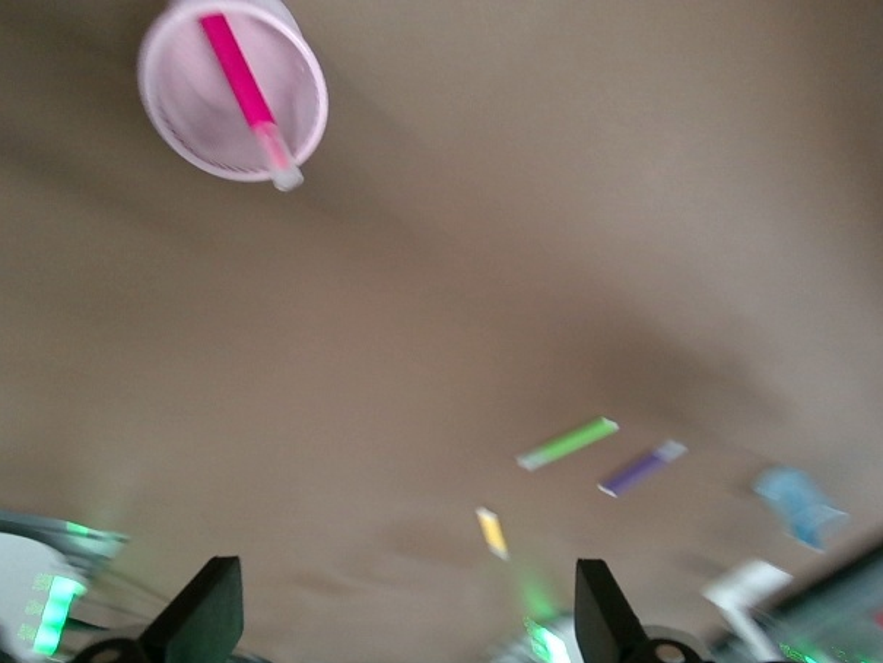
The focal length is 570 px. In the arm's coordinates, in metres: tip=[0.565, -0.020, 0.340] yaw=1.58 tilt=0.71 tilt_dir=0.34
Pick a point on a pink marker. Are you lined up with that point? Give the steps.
Pink marker: pixel (285, 171)
Going straight down, the gripper lands at: (302, 134)
Gap right in the image ≈ -0.015 m
Gap up in the image ≈ 0.017 m (as if seen from straight overhead; perspective puts the point's pixel below the landing spot)
Image right, in the arm's axes = (cos(yaw), sin(yaw)) = (cos(1.58), sin(1.58)) = (-0.009, 1.000)
Image up, in the arm's axes = (-sin(yaw), cos(yaw)) = (-1.000, -0.009)
Move = gap right × image right + gap up × image up = -0.015 × (-0.009, 1.000) + 0.017 × (-1.000, -0.009) = (-0.017, -0.015) m
New position = tip + move = (0.565, -0.020) + (-0.017, -0.015) = (0.548, -0.035) m
Distance to move = √((-0.017)² + (-0.015)²) = 0.023 m
Lined up (within 0.02 m)? 0.023 ≥ 0.02, so no
